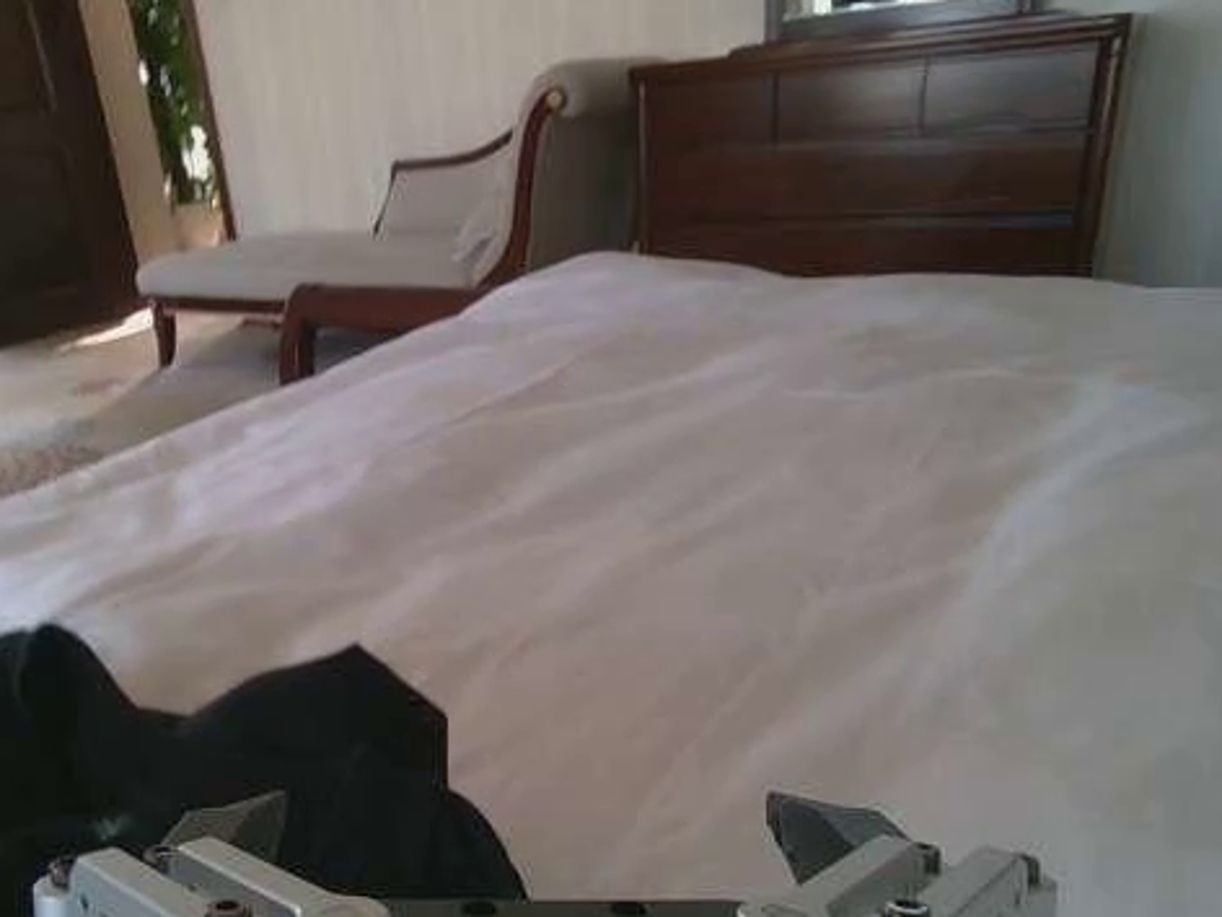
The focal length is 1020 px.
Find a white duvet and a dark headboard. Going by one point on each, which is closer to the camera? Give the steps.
White duvet: at (948, 553), depth ~ 51.4 cm
Dark headboard: at (948, 146), depth ~ 232.5 cm
Depths: 51.4 < 232.5
Closer to the camera: white duvet
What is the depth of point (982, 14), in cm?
254.0
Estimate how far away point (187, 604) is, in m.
0.532
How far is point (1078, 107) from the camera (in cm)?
216.8
